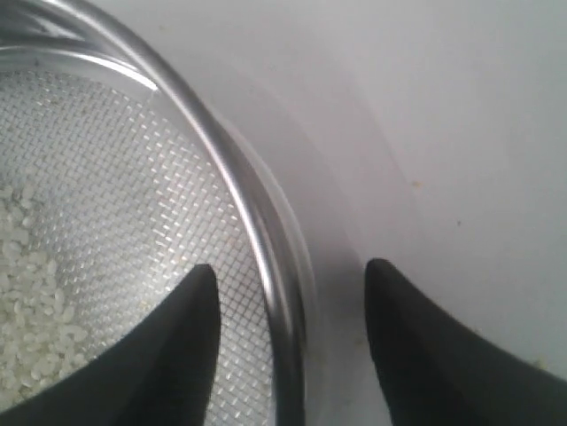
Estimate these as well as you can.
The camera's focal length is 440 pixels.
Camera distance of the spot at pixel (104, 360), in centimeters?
7.7 centimeters.

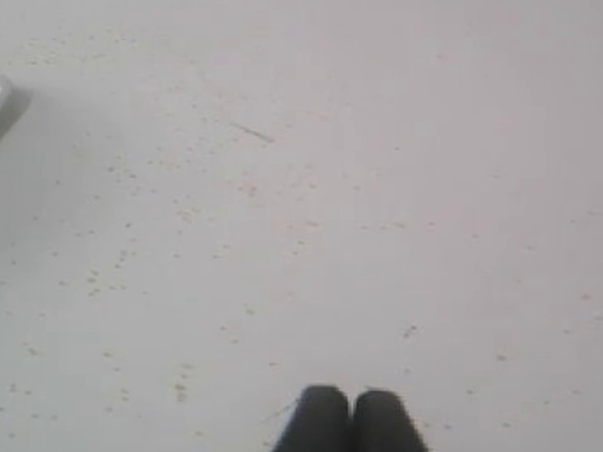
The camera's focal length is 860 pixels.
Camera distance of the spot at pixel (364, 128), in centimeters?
47.3 centimeters.

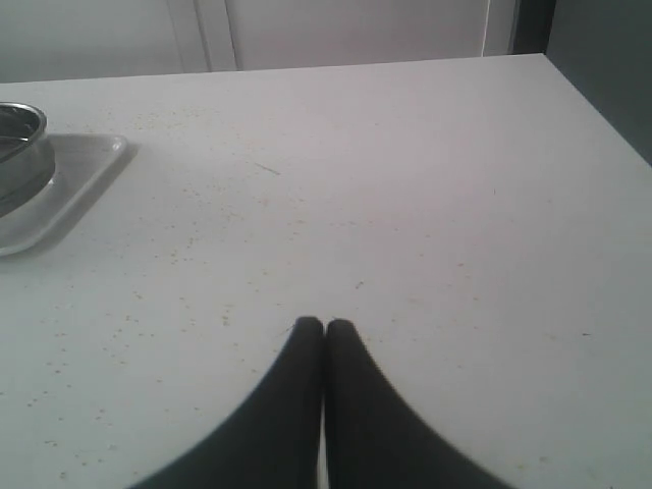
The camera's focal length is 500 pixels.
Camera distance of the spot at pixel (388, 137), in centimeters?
51.4 centimeters.

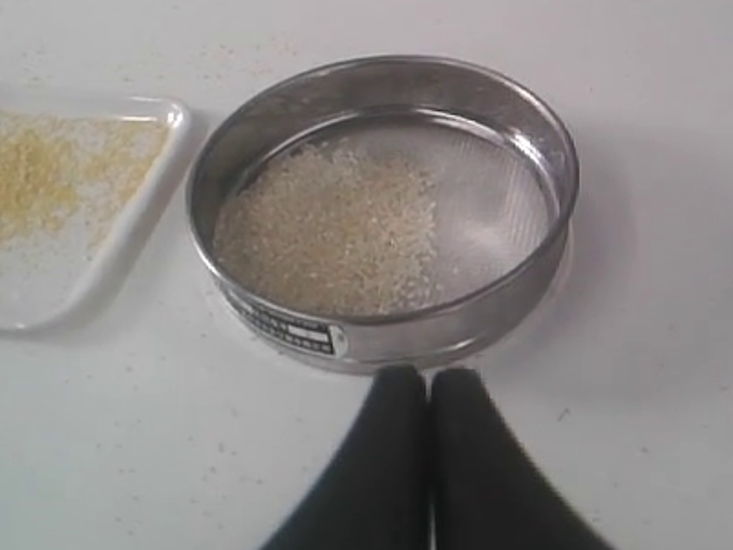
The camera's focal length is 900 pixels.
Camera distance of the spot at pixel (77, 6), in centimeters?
69.0 centimeters.

